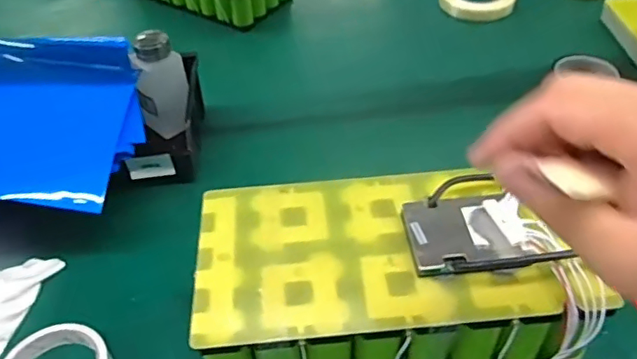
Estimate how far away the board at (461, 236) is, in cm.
39.0
